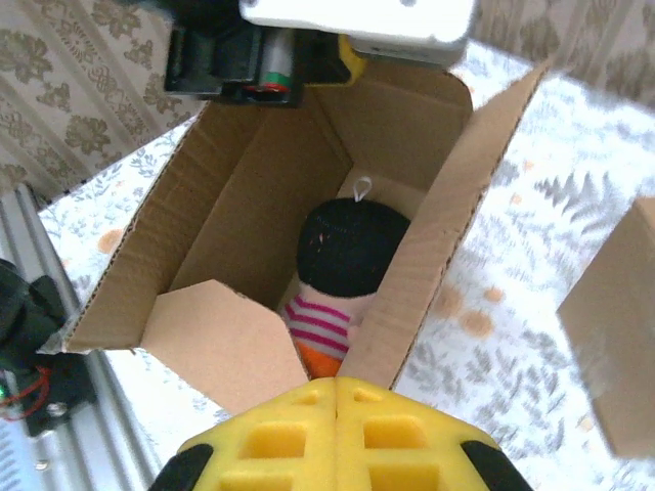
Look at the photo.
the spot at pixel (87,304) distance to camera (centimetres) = 20.9
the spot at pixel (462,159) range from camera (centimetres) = 21.6
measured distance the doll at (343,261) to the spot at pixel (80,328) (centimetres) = 18.2
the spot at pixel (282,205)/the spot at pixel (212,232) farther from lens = spot at pixel (282,205)
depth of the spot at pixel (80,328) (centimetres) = 20.7
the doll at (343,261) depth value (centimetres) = 31.8
